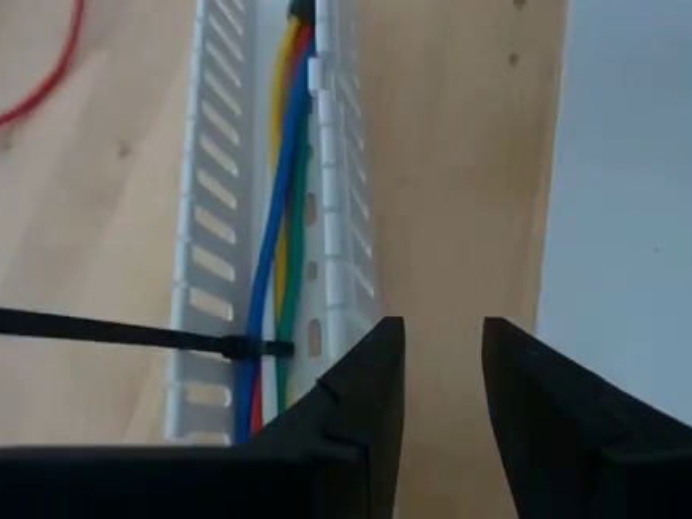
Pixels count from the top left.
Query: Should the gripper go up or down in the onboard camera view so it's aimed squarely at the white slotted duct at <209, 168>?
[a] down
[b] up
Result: b
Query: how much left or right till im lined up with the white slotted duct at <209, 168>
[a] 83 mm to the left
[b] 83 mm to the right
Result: a
